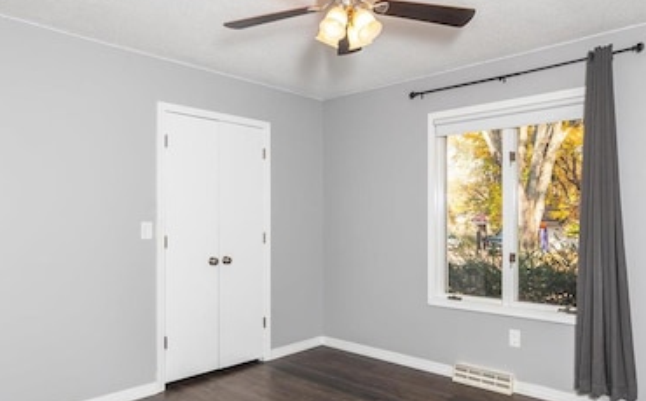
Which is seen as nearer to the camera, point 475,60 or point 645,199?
point 645,199

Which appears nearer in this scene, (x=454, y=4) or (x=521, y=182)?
(x=454, y=4)

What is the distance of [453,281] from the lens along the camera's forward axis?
4.24m

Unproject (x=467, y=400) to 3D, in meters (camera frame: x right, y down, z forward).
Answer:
(1.05, 1.45, 3.48)

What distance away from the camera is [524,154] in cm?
378

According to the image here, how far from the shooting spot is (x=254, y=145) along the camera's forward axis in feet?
15.0

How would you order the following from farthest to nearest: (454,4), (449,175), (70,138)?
(449,175), (70,138), (454,4)

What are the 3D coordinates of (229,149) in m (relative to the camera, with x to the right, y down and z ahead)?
(-0.79, -0.43, 4.39)

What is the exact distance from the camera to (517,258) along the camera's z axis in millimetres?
3789

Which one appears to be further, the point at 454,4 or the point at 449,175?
the point at 449,175

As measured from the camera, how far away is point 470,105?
4028 mm

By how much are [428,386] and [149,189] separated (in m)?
2.63

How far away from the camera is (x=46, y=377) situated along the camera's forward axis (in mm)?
3239

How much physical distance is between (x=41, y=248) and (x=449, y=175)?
311cm

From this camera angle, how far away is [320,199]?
16.9 feet

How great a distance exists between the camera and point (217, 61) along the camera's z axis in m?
4.02

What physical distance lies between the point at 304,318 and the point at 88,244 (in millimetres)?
2178

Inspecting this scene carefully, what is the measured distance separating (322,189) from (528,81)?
7.37 feet

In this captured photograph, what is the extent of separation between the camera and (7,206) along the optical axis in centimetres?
318

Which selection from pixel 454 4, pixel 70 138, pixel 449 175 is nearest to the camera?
pixel 454 4

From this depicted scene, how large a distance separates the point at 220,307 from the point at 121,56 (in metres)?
2.09

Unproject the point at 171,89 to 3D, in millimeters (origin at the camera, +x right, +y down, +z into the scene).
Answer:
(-1159, -846, 4018)

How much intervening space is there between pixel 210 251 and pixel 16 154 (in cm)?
155
